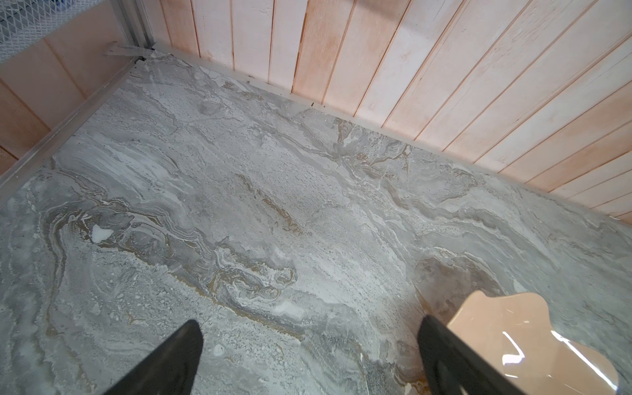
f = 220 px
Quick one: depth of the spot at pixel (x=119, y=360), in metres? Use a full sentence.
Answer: The camera sees the spot at pixel (x=119, y=360) at a depth of 0.208 metres.
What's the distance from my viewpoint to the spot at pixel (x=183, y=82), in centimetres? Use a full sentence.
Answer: From the lens, the spot at pixel (x=183, y=82) is about 37.2 centimetres away.
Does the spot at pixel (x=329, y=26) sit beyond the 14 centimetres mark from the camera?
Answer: yep
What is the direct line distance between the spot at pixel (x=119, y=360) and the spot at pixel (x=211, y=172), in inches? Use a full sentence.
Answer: The spot at pixel (x=119, y=360) and the spot at pixel (x=211, y=172) sit about 8.3 inches from each other.
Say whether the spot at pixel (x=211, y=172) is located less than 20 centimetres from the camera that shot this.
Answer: nope
